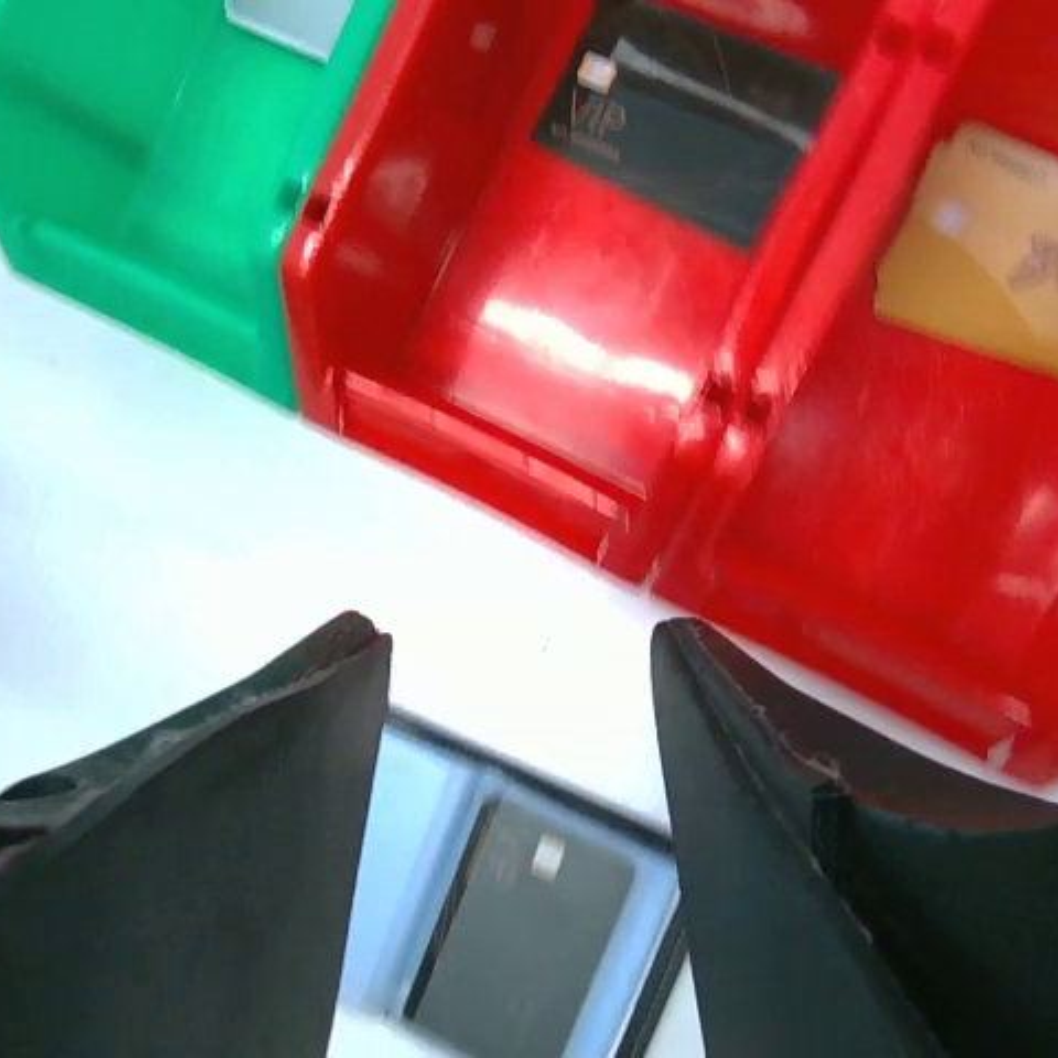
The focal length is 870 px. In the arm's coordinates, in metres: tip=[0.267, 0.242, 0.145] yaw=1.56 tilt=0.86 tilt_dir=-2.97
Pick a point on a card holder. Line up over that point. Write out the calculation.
Card holder: at (411, 834)
Spot straight below the gripper: (596, 575)
Offset right in the image ≈ -0.066 m
Offset up in the image ≈ -0.094 m
Image right, in the arm's axes = (cos(yaw), sin(yaw)) = (cos(1.56), sin(1.56)) = (0.011, 1.000)
Image up, in the arm's axes = (-sin(yaw), cos(yaw)) = (-1.000, 0.011)
Move = offset right * image right + offset up * image up = -0.066 * (0.011, 1.000) + (-0.094) * (-1.000, 0.011) = (0.093, -0.067) m
Target = tip + move = (0.267, 0.242) + (0.093, -0.067) = (0.360, 0.175) m
Length of the move = sqrt(0.093^2 + (-0.067)^2) = 0.115 m
Already lined up (within 0.02 m)? 0.115 >= 0.02, so no
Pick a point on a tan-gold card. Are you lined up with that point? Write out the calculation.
Tan-gold card: at (1056, 243)
Spot straight below the gripper: (596, 575)
Offset right in the image ≈ 0.132 m
Offset up in the image ≈ 0.098 m
Image right, in the arm's axes = (cos(yaw), sin(yaw)) = (cos(1.56), sin(1.56)) = (0.011, 1.000)
Image up, in the arm's axes = (-sin(yaw), cos(yaw)) = (-1.000, 0.011)
Move = offset right * image right + offset up * image up = 0.132 * (0.011, 1.000) + 0.098 * (-1.000, 0.011) = (-0.097, 0.133) m
Target = tip + move = (0.267, 0.242) + (-0.097, 0.133) = (0.170, 0.375) m
Length of the move = sqrt((-0.097)^2 + 0.133^2) = 0.165 m
Lined up (within 0.02 m)? 0.165 >= 0.02, so no
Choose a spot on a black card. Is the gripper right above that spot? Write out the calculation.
Black card: at (682, 113)
Spot straight below the gripper: (596, 575)
Offset right in the image ≈ 0.022 m
Offset up in the image ≈ 0.145 m
Image right, in the arm's axes = (cos(yaw), sin(yaw)) = (cos(1.56), sin(1.56)) = (0.011, 1.000)
Image up, in the arm's axes = (-sin(yaw), cos(yaw)) = (-1.000, 0.011)
Move = offset right * image right + offset up * image up = 0.022 * (0.011, 1.000) + 0.145 * (-1.000, 0.011) = (-0.145, 0.024) m
Target = tip + move = (0.267, 0.242) + (-0.145, 0.024) = (0.122, 0.266) m
Length of the move = sqrt((-0.145)^2 + 0.024^2) = 0.147 m
Lined up (within 0.02 m)? 0.147 >= 0.02, so no
